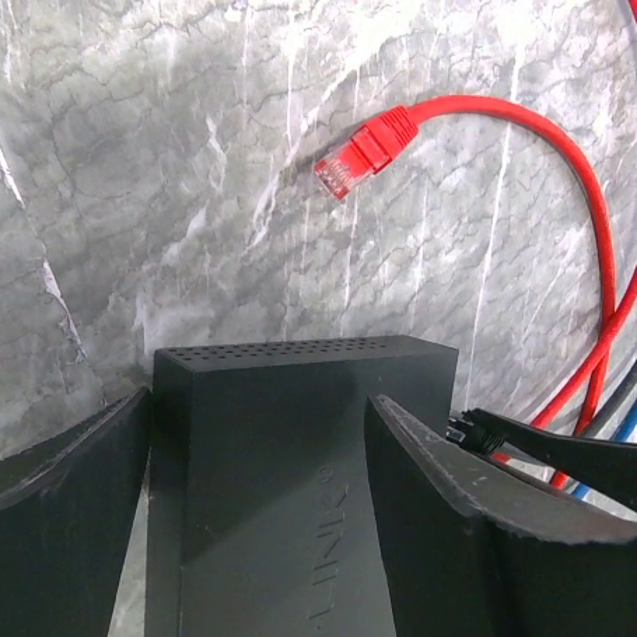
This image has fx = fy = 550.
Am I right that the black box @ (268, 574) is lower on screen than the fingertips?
yes
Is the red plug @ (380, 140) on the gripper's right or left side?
right
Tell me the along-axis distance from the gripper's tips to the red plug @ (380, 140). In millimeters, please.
71 mm
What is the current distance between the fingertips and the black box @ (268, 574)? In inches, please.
2 in
